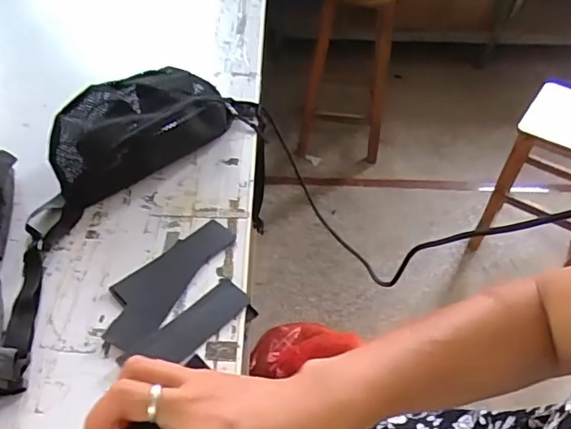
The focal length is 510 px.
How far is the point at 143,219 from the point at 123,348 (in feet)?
0.59

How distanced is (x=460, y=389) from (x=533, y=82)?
7.435 ft

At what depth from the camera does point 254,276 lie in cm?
154.0

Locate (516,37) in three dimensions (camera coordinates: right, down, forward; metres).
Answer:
(0.943, -0.723, 2.132)

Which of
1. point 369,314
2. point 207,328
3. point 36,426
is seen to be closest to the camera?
point 36,426

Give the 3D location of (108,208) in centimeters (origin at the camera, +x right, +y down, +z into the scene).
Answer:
(-23.0, -0.8, 65.9)

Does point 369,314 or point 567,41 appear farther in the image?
point 567,41

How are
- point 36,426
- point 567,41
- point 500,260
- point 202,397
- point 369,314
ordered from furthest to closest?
point 567,41 > point 500,260 > point 369,314 > point 36,426 > point 202,397

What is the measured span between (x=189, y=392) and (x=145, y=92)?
50.8 centimetres

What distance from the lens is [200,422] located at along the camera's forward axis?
0.937 feet

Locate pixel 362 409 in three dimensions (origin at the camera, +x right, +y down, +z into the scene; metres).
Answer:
(0.050, 0.126, 0.333)

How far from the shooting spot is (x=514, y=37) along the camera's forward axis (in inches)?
84.11

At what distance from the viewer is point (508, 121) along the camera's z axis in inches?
90.03

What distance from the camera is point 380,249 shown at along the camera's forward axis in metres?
1.71

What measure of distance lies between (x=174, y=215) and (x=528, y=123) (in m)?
1.03

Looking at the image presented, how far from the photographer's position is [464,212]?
179.8 cm

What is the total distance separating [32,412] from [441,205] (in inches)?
61.45

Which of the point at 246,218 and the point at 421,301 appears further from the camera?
the point at 421,301

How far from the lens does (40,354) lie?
1.708 ft

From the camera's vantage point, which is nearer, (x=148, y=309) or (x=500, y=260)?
(x=148, y=309)

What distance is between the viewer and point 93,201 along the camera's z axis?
2.195 feet

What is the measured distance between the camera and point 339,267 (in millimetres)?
1582

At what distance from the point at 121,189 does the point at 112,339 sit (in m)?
0.23
